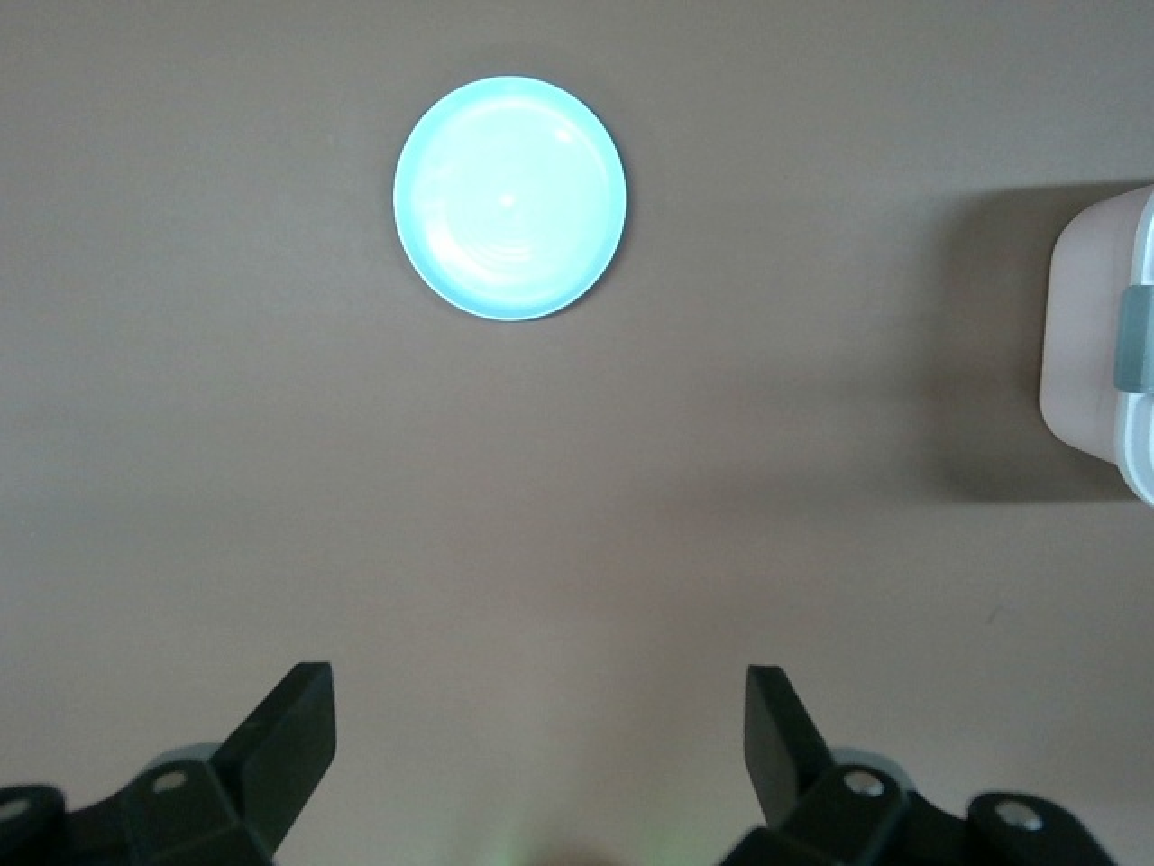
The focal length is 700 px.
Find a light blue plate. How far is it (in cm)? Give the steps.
Position in the image: (511, 175)
Edges: (509, 78), (509, 320)
Size in pixels = 320 - 78 = 242 px
Real size ≈ 18.5 cm
Depth = focal length · real size / size in pixels = 700 · 18.5 / 242 = 53.5 cm
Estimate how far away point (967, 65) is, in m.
0.532
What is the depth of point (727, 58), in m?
0.540
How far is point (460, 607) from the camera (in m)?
0.637
